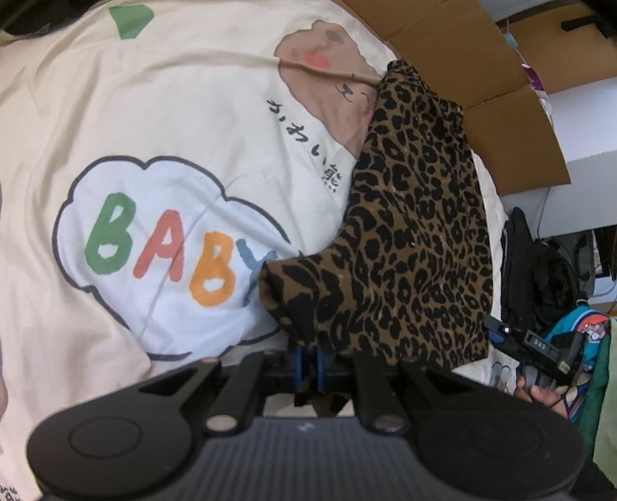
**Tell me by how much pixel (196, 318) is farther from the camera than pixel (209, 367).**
~7.5 cm.

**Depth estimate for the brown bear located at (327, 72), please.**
~25.3 cm.

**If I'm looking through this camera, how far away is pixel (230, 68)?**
~19.2 cm.

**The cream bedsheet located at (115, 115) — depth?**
~13.7 cm.

